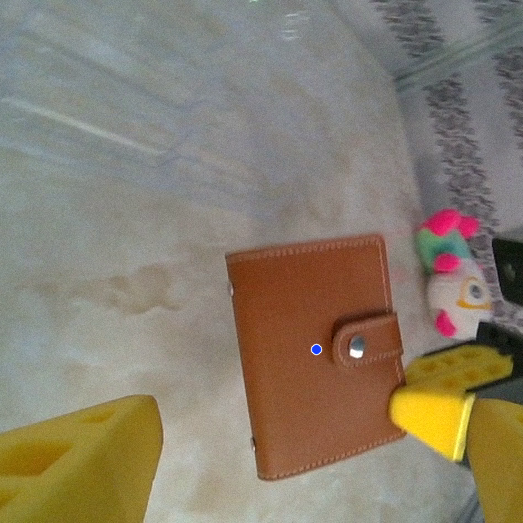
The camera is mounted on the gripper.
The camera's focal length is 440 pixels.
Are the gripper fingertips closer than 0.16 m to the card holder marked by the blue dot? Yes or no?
Yes.
